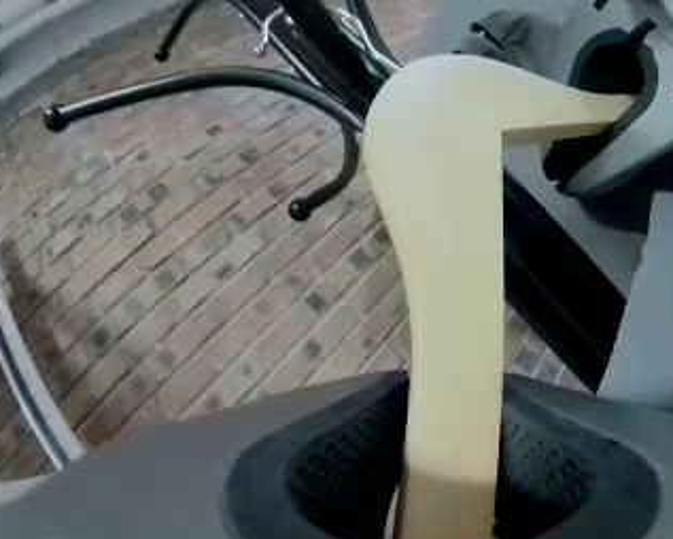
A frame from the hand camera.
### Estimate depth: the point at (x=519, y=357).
It's about 60.5 centimeters away.

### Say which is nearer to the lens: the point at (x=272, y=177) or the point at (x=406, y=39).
The point at (x=272, y=177) is in front.

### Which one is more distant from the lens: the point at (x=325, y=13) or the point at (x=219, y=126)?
My answer is the point at (x=219, y=126).

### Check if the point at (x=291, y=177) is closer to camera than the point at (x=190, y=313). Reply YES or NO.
NO

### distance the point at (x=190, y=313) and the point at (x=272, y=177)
I get 32.7 centimeters.

